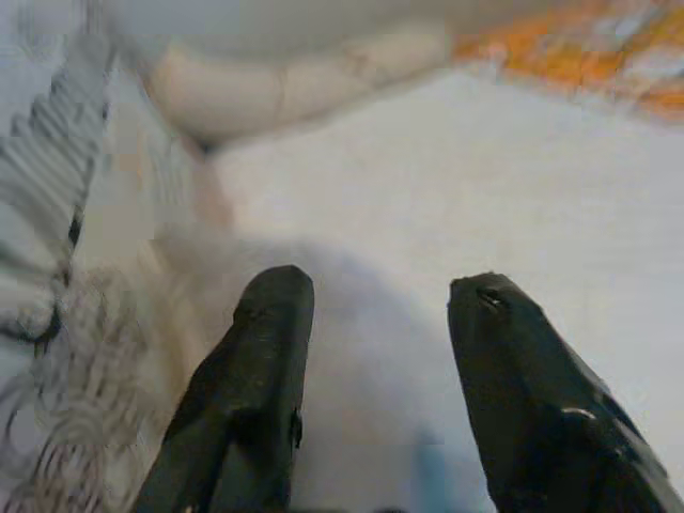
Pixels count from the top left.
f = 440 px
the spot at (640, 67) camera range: 0.876 m
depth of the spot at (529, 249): 0.543 m
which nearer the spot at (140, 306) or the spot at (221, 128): the spot at (140, 306)
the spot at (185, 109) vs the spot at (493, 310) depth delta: 0.750 m
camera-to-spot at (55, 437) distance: 0.153 m
